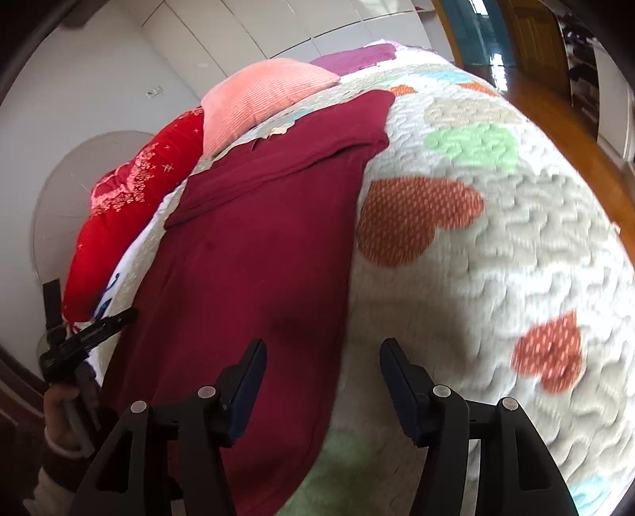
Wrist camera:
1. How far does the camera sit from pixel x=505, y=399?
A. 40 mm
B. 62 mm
B
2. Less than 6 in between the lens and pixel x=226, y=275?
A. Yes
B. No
B
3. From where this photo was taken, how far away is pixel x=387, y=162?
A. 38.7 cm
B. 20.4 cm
B
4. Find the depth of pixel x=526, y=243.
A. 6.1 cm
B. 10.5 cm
B
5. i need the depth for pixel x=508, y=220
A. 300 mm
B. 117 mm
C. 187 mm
B
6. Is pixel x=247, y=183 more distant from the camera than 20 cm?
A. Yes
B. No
A
